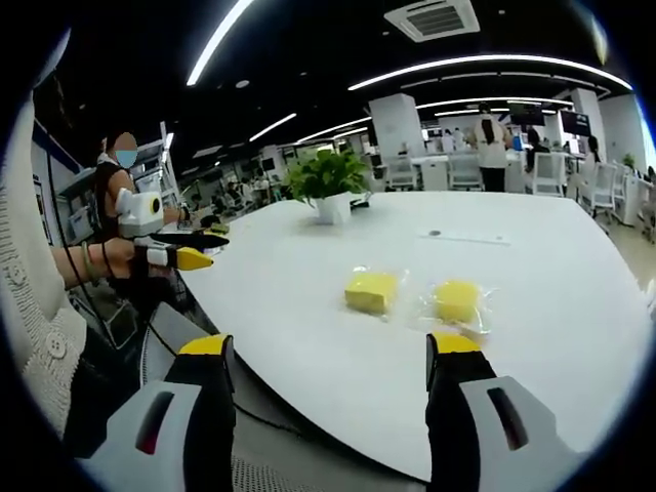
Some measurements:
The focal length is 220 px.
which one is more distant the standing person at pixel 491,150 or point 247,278 The standing person at pixel 491,150, by depth.
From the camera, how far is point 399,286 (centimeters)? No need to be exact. 44cm, roughly.
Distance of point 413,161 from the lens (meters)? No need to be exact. Estimated at 3.05m.
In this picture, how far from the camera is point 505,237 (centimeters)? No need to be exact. Roughly 47cm.
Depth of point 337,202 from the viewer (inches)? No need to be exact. Roughly 35in from the viewpoint.
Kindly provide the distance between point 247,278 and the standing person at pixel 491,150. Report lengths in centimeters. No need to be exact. Roughly 289cm.
